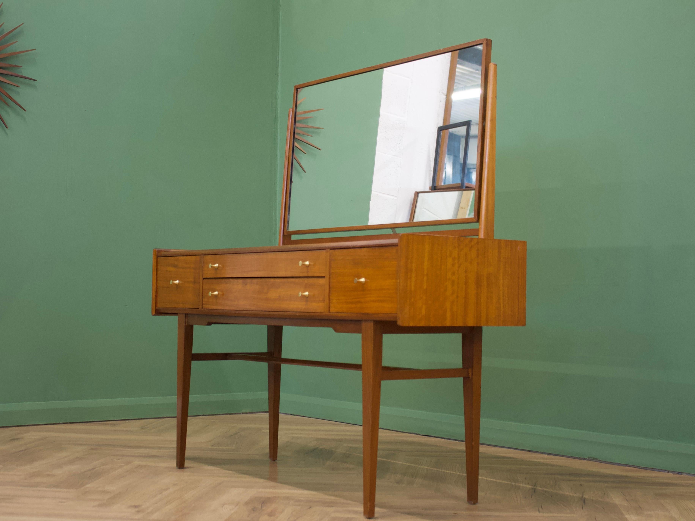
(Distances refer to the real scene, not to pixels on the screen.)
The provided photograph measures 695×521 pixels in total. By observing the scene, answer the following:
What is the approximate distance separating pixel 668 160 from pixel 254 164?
2254mm

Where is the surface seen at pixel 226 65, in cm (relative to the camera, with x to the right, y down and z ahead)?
(-70, -114, 386)

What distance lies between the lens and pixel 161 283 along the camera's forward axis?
8.53 feet

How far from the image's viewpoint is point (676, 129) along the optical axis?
2546mm

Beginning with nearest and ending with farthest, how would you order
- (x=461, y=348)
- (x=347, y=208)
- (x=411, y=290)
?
(x=411, y=290)
(x=347, y=208)
(x=461, y=348)

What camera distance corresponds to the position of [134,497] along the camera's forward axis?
2.07 metres

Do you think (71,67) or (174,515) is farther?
(71,67)

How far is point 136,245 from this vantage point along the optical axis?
3.55 m

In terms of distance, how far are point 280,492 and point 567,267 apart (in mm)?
1486

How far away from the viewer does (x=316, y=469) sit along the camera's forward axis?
2494 millimetres

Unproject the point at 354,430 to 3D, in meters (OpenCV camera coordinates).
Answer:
(0.03, 0.85, 3.32)

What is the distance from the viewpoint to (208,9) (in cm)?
380

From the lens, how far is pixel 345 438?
310cm

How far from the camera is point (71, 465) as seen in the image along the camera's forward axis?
247 centimetres

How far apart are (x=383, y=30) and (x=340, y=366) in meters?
2.12

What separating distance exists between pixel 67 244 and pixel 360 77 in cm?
180

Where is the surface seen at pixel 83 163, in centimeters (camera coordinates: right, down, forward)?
(-137, -50, 342)

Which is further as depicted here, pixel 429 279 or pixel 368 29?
pixel 368 29

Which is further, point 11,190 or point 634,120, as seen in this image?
point 11,190

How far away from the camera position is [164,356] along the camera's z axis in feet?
11.8

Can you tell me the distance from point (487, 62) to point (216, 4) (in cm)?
223

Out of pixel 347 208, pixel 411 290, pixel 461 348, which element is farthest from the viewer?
pixel 461 348

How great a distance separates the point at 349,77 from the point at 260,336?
1837 millimetres
